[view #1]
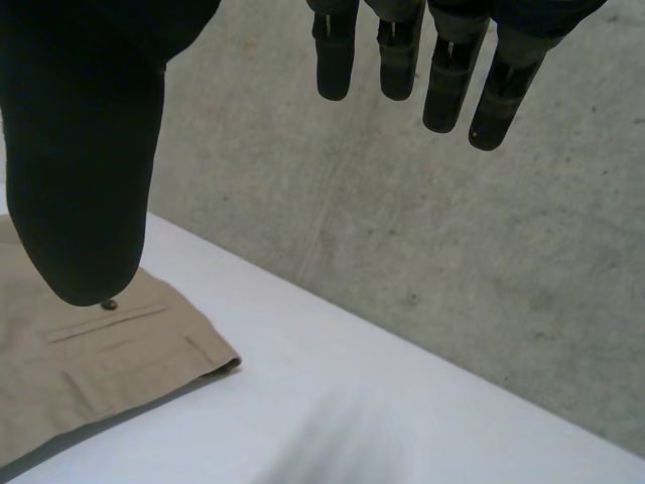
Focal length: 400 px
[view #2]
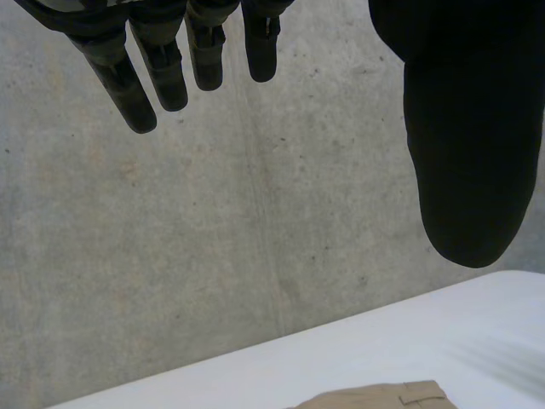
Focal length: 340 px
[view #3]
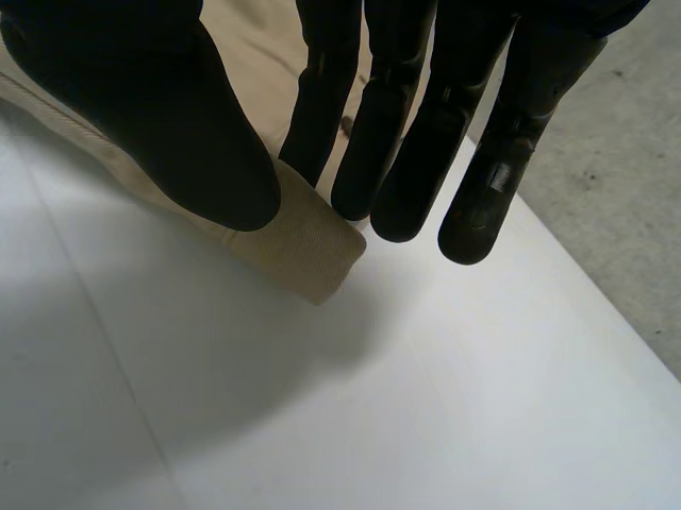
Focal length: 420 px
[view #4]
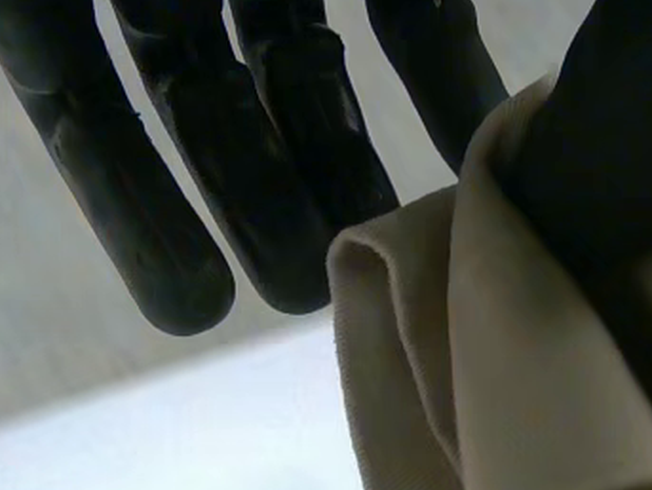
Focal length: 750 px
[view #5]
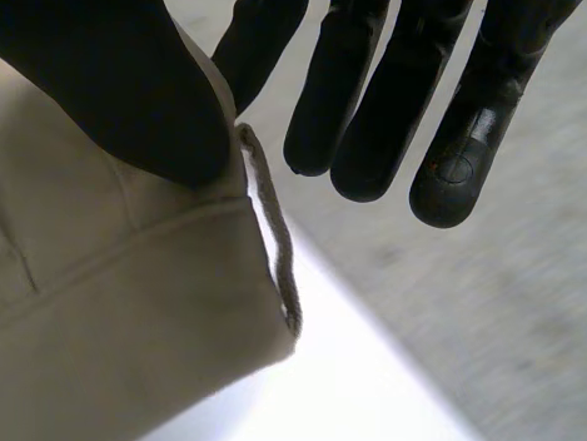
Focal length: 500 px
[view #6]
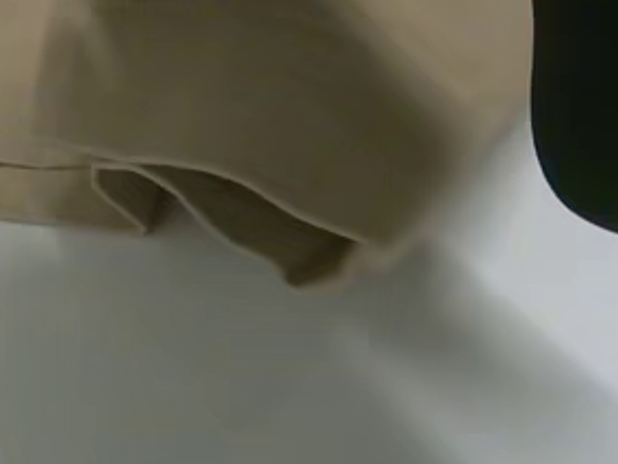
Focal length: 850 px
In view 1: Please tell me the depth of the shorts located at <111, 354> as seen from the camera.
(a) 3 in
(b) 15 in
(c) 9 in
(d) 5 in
(b) 15 in

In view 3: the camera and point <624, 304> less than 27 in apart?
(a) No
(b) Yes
(b) Yes

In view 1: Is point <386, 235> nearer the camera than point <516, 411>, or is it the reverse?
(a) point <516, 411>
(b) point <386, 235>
(a) point <516, 411>

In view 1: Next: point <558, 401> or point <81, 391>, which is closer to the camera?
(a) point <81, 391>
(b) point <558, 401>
(a) point <81, 391>

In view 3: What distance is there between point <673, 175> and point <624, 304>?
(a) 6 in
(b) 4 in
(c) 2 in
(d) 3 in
(a) 6 in

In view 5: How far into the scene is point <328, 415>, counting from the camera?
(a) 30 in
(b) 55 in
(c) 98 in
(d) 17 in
(d) 17 in

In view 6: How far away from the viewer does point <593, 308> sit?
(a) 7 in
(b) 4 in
(a) 7 in

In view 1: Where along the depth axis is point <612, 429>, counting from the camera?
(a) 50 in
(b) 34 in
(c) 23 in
(c) 23 in

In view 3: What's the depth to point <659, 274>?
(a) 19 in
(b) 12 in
(a) 19 in

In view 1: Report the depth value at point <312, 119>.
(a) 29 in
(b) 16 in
(a) 29 in

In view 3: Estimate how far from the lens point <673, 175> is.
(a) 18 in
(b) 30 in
(a) 18 in

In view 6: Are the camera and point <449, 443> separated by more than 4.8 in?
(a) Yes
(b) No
(a) Yes

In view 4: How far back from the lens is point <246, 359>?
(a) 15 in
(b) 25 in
(b) 25 in

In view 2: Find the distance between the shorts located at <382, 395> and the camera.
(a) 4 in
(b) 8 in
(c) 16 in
(c) 16 in

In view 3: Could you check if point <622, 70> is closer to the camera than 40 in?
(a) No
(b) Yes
(b) Yes

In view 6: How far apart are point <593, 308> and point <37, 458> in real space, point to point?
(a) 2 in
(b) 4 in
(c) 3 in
(b) 4 in

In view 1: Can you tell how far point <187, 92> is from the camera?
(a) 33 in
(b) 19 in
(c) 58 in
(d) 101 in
(a) 33 in

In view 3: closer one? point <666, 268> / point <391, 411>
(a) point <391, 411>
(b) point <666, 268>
(a) point <391, 411>

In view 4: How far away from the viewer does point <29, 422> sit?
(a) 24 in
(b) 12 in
(a) 24 in

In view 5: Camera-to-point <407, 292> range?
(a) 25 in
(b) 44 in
(a) 25 in

